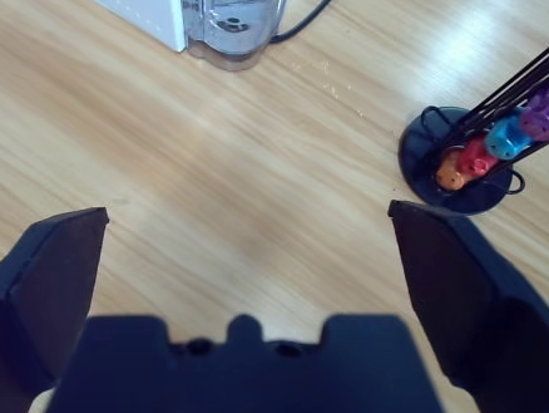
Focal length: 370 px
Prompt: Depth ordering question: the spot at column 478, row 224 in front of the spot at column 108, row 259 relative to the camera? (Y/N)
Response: N

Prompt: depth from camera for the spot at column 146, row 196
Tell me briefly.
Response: Its depth is about 0.327 metres.

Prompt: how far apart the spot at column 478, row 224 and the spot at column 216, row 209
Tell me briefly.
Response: Around 0.249 metres.

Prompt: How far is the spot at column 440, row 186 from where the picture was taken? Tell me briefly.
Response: It's roughly 0.350 metres from the lens.

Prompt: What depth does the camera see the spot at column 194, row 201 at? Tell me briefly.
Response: About 0.333 metres from the camera.

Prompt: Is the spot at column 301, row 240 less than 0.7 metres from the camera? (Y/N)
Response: Y

